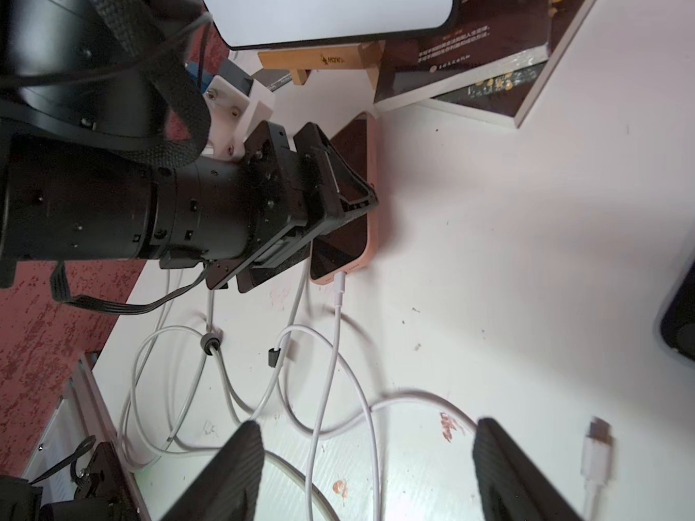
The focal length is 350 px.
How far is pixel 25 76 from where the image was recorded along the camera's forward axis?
11.4 centimetres

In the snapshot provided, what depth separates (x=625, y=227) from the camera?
192 mm

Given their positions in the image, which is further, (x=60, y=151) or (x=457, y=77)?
(x=457, y=77)

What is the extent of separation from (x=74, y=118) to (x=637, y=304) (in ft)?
0.871

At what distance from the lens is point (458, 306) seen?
239 millimetres

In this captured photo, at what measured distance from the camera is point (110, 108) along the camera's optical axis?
0.125m

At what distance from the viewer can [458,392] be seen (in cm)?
22.3

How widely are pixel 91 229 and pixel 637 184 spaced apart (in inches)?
11.09

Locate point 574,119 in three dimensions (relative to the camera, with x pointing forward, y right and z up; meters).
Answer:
(0.226, 0.156, 0.090)

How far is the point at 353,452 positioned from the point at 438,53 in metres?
0.300

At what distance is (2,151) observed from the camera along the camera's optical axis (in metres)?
0.128

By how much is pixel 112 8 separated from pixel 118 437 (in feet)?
1.594

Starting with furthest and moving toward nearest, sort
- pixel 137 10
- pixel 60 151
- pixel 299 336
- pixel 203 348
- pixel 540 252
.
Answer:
pixel 203 348
pixel 299 336
pixel 540 252
pixel 60 151
pixel 137 10

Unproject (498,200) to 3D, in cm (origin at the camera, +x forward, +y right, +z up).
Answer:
(24.3, 10.9, 4.1)

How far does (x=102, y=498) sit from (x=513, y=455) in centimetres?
48.7

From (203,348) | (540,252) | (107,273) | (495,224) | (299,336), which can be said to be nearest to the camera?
(540,252)

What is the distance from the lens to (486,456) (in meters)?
0.088

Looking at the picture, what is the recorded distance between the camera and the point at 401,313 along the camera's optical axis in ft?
0.871

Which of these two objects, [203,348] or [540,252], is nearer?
[540,252]

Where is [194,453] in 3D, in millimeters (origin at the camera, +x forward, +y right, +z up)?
(354, -147, -174)

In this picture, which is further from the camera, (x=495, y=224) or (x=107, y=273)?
(x=107, y=273)

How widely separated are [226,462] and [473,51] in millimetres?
292

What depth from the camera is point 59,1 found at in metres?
0.107
